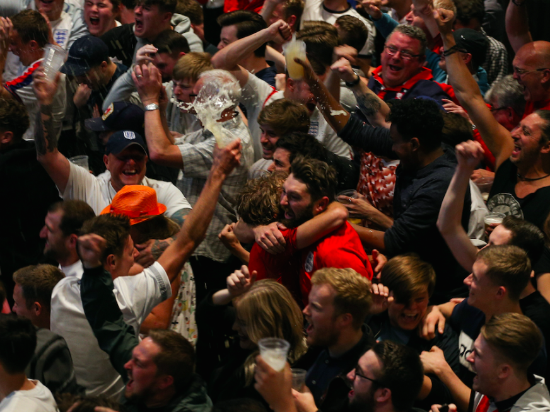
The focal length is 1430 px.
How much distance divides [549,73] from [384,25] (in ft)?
11.3

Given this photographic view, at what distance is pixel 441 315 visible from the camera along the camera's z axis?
23.7 ft

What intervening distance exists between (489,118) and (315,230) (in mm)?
2312

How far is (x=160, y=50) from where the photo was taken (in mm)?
12520

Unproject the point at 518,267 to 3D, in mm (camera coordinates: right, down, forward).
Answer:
(1146, 290, 6710)

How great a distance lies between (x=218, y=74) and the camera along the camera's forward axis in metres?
10.4

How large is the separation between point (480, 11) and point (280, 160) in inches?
206

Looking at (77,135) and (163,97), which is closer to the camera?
(163,97)

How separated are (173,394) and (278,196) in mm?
2114

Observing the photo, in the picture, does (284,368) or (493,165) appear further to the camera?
(493,165)

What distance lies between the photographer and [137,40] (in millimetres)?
14373

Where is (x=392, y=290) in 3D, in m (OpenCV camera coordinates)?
(0.59, 0.42, 7.17)

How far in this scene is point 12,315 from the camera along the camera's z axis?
661 cm

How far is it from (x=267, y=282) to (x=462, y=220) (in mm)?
1737

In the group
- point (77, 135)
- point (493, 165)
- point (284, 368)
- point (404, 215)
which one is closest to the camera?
point (284, 368)

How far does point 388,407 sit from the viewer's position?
5865 mm

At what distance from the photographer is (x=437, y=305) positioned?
7.55 m

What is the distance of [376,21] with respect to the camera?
13621 mm

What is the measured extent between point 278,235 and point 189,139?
3139mm

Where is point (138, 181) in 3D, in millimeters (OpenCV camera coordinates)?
(-927, -169, 9676)

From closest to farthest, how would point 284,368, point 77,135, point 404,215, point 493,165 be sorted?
point 284,368 < point 404,215 < point 493,165 < point 77,135

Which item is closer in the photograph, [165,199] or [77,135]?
[165,199]

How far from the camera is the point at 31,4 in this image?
1578 centimetres
